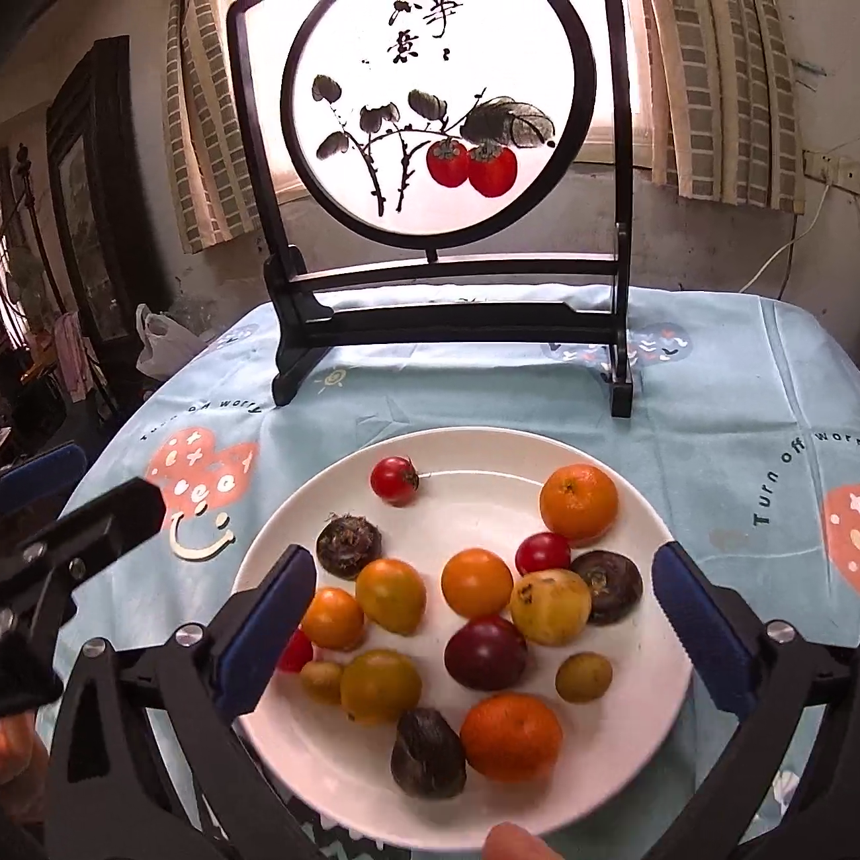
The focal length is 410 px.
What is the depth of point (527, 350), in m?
0.42
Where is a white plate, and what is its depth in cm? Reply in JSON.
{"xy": [483, 475], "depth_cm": 27.6}
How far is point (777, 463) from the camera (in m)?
0.25
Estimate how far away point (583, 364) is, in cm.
38.5
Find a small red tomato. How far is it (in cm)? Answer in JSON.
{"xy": [394, 479], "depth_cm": 25.9}
